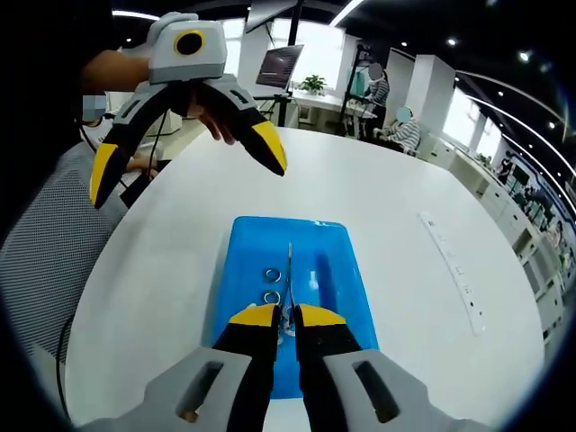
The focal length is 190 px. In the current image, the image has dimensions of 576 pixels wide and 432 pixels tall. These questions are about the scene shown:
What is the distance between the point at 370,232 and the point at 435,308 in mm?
162

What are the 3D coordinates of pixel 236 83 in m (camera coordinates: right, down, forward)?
(-0.055, -0.141, 0.153)

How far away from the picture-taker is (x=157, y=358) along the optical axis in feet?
0.363

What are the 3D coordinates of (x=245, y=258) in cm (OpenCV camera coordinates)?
(-5.2, 4.5, 21.5)

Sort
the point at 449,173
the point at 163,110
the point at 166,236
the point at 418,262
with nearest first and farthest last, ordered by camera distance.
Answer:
the point at 163,110 → the point at 166,236 → the point at 418,262 → the point at 449,173

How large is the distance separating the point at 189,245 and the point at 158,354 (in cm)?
14.2

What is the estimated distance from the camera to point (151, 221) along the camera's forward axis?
23.5 cm

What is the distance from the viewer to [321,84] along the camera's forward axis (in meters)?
2.479

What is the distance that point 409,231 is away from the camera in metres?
0.304

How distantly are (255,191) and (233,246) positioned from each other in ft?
0.555

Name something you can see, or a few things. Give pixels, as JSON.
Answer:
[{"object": "tweezers", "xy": [289, 274]}]

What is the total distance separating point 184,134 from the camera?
2.547m

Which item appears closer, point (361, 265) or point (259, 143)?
point (259, 143)

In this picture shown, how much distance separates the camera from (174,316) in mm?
150

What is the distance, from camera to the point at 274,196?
0.321 metres

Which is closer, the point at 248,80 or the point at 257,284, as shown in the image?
the point at 257,284

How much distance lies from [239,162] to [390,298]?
383mm

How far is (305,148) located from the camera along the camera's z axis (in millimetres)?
511
